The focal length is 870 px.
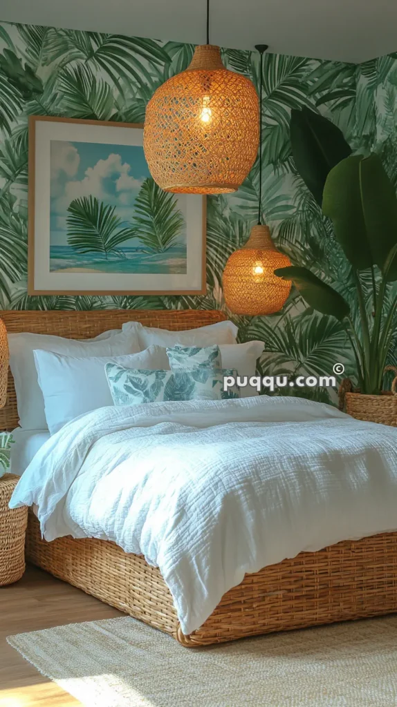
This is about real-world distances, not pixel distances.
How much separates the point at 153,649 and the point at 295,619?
1.80 feet

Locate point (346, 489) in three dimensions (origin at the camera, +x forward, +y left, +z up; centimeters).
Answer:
(321, -55, -50)

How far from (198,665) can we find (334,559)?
0.69m

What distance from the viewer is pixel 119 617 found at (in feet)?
11.0

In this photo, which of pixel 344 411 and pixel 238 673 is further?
pixel 344 411

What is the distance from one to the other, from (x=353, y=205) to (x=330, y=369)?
1.39 meters

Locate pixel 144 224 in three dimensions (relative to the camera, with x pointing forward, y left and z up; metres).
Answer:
(5.11, 0.32, 0.76)

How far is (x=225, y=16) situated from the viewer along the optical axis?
15.2ft

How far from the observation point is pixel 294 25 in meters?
4.80

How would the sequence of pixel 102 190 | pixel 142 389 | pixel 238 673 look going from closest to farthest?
pixel 238 673, pixel 142 389, pixel 102 190

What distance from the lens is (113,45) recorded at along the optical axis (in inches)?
196

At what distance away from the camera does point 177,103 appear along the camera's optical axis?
3330 millimetres

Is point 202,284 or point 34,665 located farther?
point 202,284

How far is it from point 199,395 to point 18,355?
97cm

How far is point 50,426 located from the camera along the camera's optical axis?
4.25 meters

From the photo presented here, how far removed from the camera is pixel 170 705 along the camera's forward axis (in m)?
2.56

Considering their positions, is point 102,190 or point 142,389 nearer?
point 142,389

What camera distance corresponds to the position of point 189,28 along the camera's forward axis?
4840 mm

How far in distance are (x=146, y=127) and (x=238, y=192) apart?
1.95 m

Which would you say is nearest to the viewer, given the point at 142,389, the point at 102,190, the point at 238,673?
the point at 238,673

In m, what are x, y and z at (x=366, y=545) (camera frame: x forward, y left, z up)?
(3.31, -0.64, -0.73)

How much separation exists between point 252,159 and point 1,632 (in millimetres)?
2070

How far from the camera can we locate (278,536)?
119 inches
